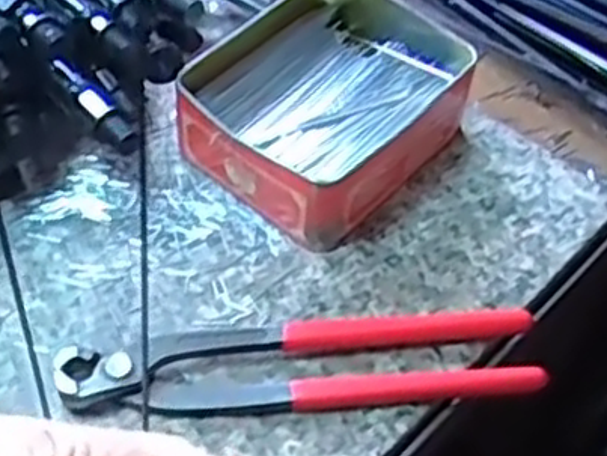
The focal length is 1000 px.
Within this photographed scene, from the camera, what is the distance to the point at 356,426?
40.8 centimetres

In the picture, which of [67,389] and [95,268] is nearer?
[67,389]

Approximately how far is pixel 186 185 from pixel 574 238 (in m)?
0.185

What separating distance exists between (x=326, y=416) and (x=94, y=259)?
0.129m

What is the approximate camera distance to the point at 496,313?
434 mm

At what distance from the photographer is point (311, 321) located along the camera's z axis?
43.5cm

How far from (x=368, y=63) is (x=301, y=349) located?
0.518ft

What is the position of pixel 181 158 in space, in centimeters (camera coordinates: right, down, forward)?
(-6.0, -3.4, 48.5)

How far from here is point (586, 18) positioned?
550 millimetres

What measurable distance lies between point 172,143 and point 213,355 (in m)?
0.124

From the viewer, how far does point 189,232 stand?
0.462 m

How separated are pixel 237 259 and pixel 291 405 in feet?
0.265

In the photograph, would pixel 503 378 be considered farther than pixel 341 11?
No

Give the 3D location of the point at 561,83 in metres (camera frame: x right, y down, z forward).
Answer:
(0.141, -0.079, 0.549)

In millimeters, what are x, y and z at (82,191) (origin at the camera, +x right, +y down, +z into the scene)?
(-106, -17, 472)

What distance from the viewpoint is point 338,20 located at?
52.2cm

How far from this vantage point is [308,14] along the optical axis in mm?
526

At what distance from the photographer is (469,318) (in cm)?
43.1

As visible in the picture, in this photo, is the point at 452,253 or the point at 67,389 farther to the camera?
the point at 452,253

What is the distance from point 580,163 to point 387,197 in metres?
0.138

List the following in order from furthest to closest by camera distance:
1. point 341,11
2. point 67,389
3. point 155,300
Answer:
point 341,11 > point 155,300 > point 67,389

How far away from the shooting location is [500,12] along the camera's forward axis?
1.852 ft

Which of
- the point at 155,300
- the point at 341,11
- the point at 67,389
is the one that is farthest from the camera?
the point at 341,11
